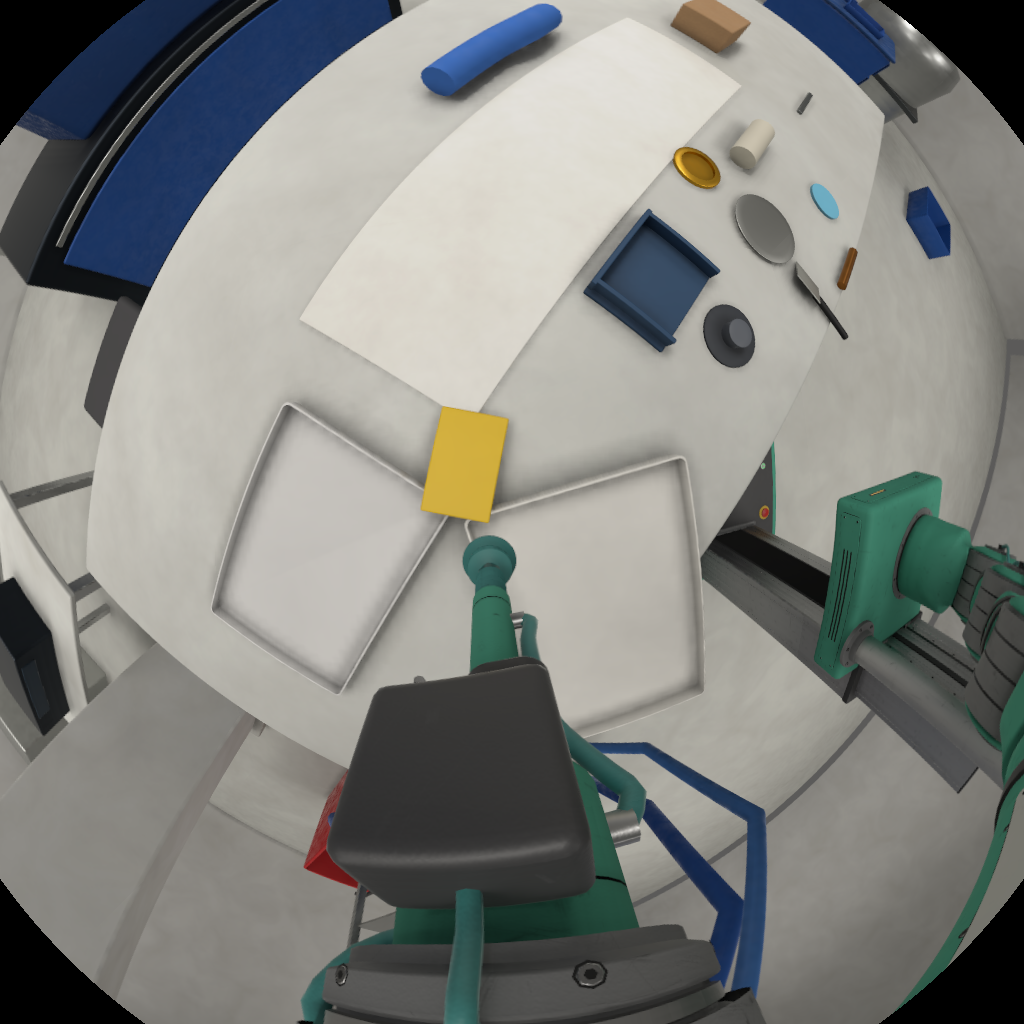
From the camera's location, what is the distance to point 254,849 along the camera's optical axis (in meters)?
1.68

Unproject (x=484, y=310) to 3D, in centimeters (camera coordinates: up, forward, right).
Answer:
(26.5, 45.1, -3.6)

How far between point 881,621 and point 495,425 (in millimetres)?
747

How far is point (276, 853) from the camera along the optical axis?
5.821 ft

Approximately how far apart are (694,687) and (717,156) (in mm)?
1003

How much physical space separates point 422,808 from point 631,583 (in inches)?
22.38

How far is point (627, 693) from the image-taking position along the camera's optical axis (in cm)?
62.0

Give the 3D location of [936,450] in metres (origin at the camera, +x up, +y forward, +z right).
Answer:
(0.436, 1.436, 3.007)

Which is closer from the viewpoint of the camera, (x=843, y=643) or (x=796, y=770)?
(x=843, y=643)

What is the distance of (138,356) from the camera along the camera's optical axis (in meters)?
0.41

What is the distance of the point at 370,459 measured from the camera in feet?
1.61

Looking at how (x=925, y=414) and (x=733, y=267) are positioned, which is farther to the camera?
(x=925, y=414)

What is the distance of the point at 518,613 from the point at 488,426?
0.36 m

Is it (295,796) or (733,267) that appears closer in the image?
(733,267)

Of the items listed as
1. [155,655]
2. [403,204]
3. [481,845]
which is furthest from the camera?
[155,655]

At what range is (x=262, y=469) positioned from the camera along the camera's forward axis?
474 millimetres

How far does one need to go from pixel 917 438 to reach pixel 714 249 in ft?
8.12

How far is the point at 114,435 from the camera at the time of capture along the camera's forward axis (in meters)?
0.43

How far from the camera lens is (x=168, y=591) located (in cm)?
51.7

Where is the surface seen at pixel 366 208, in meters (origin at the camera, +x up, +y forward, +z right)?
(0.441, 0.399, -0.211)

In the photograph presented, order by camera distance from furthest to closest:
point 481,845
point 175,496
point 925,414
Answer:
1. point 925,414
2. point 175,496
3. point 481,845

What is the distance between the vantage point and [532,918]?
1.21 inches

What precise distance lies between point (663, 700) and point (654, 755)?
1.757 ft
